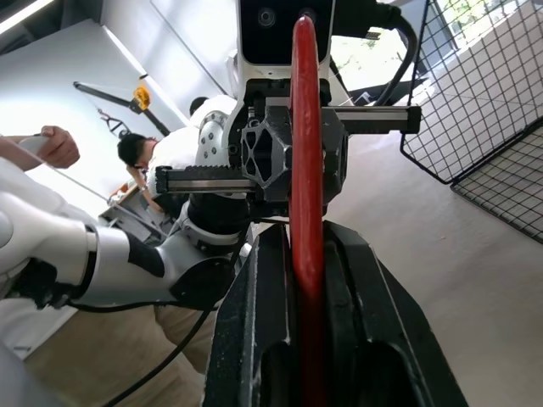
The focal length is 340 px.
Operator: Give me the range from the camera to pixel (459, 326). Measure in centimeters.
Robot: 23.6
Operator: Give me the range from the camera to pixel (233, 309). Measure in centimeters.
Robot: 6.3
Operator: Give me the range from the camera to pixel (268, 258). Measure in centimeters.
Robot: 7.0
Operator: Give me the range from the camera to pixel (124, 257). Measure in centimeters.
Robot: 27.8
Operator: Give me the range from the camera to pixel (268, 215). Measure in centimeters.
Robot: 14.6
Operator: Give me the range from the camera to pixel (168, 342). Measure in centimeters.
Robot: 78.6
